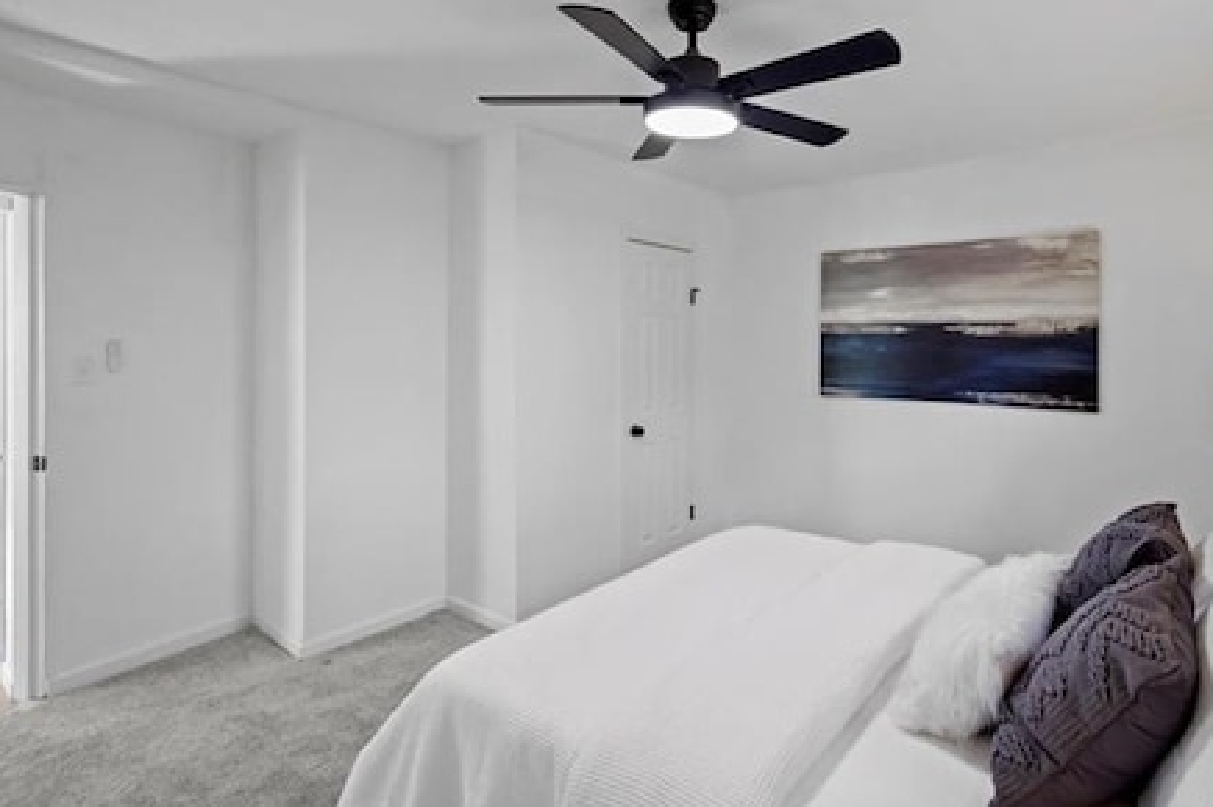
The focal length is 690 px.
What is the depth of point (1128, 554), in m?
1.601
